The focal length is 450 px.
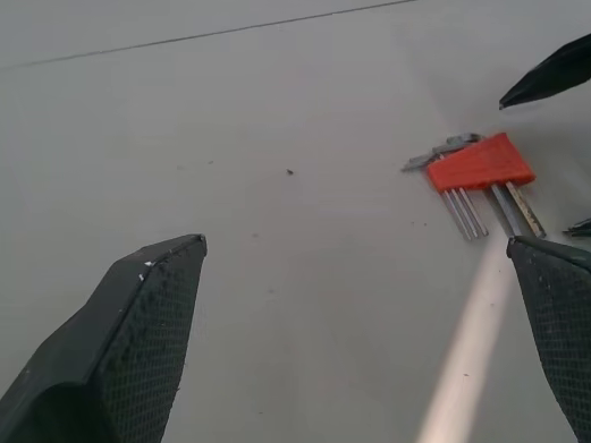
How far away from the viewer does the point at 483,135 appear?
0.238m

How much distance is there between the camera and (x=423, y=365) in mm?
167

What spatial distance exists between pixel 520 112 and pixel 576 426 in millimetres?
215

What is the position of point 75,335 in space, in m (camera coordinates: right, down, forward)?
(-0.031, 0.016, 0.063)

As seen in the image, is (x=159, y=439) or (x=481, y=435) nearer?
(x=159, y=439)

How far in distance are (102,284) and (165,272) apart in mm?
11

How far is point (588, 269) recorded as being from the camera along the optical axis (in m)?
0.071

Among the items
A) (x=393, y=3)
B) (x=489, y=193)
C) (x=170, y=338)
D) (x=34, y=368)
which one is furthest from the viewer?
(x=393, y=3)

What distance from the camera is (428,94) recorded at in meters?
0.252

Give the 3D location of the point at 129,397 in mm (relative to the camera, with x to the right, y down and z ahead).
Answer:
(-24, 25, 65)

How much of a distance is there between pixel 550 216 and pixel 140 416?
20.8cm

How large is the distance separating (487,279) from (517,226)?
0.035 meters

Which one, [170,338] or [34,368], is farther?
[170,338]

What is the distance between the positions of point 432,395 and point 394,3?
26.1 centimetres

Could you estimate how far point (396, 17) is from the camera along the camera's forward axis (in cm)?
29.2

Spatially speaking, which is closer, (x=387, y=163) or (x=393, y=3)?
(x=387, y=163)

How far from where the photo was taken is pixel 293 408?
0.467 ft

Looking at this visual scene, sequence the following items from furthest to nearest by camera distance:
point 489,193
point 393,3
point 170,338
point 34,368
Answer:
point 393,3
point 489,193
point 170,338
point 34,368

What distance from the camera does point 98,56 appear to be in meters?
0.257

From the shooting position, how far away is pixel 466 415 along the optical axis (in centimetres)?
15.7

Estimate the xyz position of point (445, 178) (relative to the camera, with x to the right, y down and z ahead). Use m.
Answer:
(0.074, -0.021, 0.216)

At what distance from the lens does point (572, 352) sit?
0.075 m
